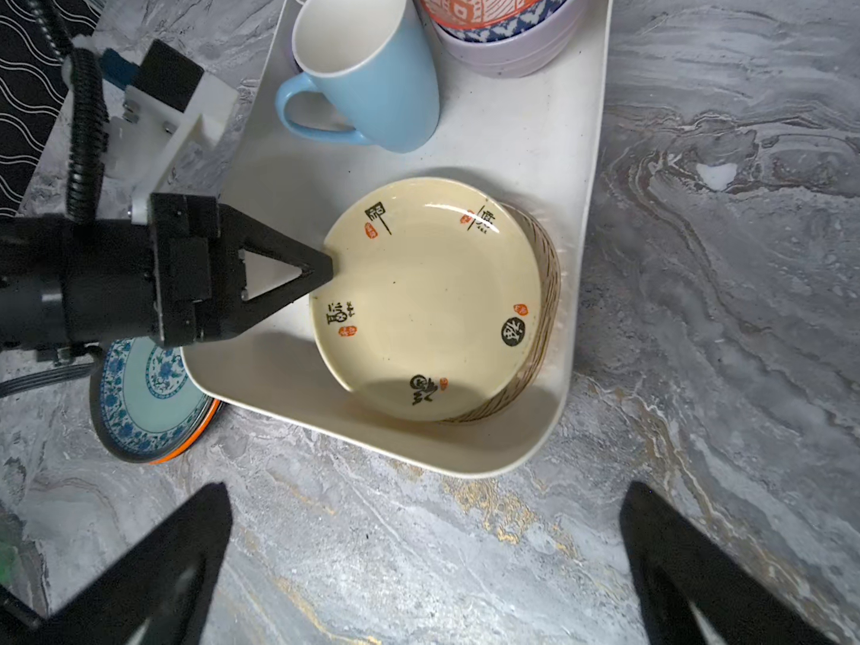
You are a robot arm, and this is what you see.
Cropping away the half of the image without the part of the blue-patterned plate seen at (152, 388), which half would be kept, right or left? Left
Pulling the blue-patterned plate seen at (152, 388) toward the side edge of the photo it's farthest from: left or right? Right
